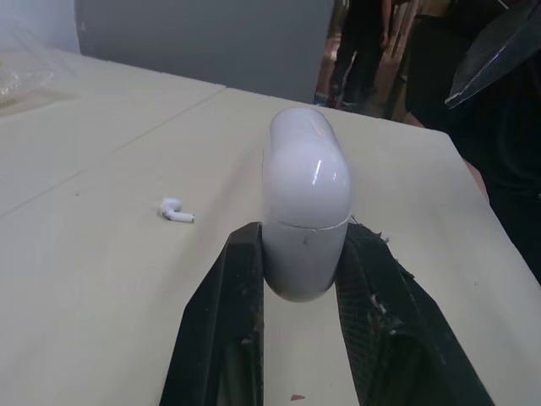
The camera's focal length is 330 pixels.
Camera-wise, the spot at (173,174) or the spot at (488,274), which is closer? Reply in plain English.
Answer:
Looks like the spot at (488,274).
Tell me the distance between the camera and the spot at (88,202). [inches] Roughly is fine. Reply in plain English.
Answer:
Approximately 10 in.
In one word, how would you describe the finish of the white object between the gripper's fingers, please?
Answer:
Glossy
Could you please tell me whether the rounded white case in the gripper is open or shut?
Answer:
It is shut.
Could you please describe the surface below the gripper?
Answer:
It is a plain, pale tabletop with a thin seam running across it.
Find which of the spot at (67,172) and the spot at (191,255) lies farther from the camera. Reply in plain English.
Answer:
The spot at (67,172), it's more distant.
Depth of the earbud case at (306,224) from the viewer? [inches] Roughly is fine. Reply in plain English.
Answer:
About 3 in from the camera.
